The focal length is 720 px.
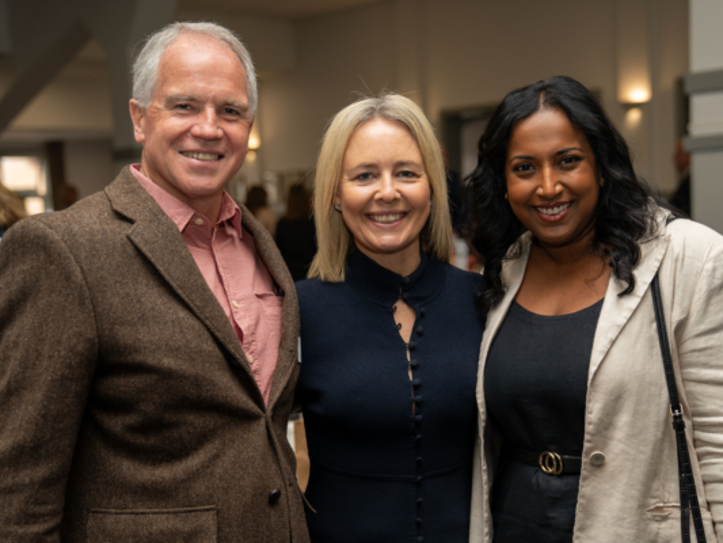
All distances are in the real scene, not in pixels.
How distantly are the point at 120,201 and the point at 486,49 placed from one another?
8.80m

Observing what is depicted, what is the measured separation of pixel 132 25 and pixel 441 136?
5119 millimetres

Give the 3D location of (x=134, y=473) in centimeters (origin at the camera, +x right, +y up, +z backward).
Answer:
(-42, -37, -134)

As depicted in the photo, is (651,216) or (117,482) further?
(651,216)

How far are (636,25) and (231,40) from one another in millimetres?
7843

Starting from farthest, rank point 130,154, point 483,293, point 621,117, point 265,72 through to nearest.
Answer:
point 265,72
point 621,117
point 130,154
point 483,293

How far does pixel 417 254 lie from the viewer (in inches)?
78.5

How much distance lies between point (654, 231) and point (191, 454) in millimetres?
1133

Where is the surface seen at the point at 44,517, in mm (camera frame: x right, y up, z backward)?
(-556, -431, -1270)

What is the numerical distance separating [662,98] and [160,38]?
7.87 meters

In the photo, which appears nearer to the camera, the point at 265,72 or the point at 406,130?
the point at 406,130

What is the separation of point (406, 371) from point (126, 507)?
29.1 inches

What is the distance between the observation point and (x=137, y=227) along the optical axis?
140 cm

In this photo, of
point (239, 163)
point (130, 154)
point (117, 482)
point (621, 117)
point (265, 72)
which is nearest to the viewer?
point (117, 482)

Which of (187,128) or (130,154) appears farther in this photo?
(130,154)

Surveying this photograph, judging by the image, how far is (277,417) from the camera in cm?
152

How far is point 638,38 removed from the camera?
8.25 meters

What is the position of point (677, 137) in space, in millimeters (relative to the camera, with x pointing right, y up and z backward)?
(3603, 1523, -8111)

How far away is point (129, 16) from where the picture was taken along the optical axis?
5.99 meters

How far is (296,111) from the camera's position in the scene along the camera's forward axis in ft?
38.3

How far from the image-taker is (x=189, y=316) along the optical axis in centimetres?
138

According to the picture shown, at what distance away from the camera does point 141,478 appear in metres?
1.34

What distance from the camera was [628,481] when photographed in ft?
5.11
